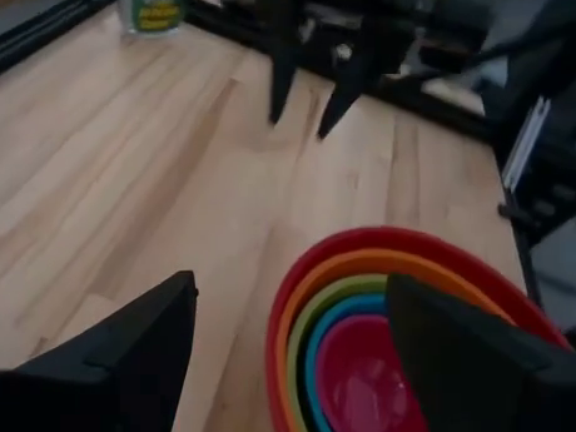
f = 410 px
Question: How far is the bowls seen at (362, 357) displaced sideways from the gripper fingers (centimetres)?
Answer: Right 7.5 centimetres

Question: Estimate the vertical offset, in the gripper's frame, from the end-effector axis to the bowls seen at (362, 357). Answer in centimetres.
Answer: Down 17.2 centimetres

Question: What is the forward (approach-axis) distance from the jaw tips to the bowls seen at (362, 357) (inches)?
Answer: 7.6 inches

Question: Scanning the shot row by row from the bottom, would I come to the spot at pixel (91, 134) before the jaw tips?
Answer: No

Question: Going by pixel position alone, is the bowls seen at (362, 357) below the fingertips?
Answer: Yes

